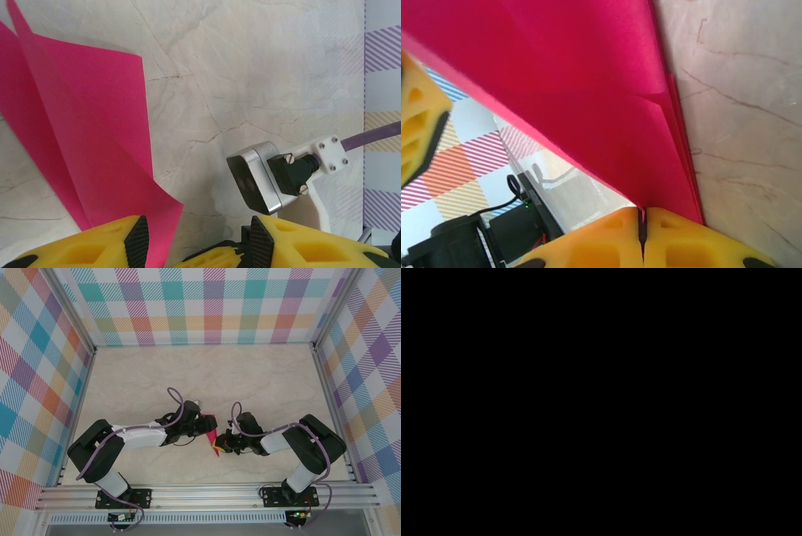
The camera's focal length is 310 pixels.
How far do the fingertips need to slide left or right to match up with the folded pink paper at (x=547, y=35)? Answer in centimeters. Answer in a sentence. Answer: With respect to the gripper tips, the lateral displacement of the folded pink paper at (x=547, y=35) is 2.2 cm left.
Find the distance between the folded pink paper at (x=547, y=35) and the camera. Answer in centimeters. Answer in a sentence. Answer: From the lens, the folded pink paper at (x=547, y=35) is about 7.0 cm away.
